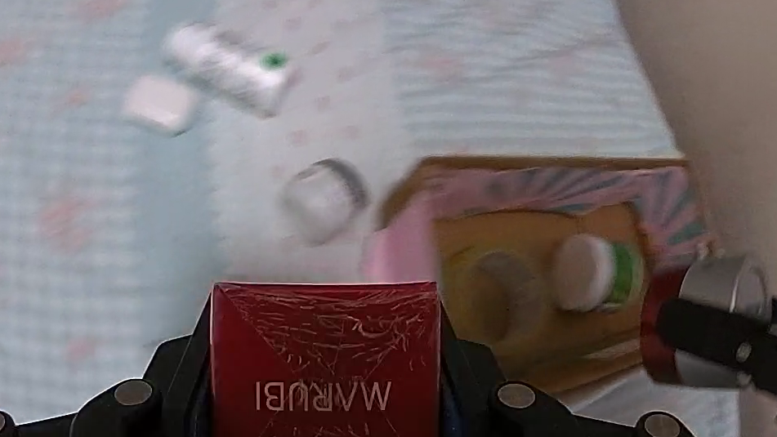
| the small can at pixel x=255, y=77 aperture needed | 48mm |
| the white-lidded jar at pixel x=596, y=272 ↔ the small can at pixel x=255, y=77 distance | 323mm |
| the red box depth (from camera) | 83mm |
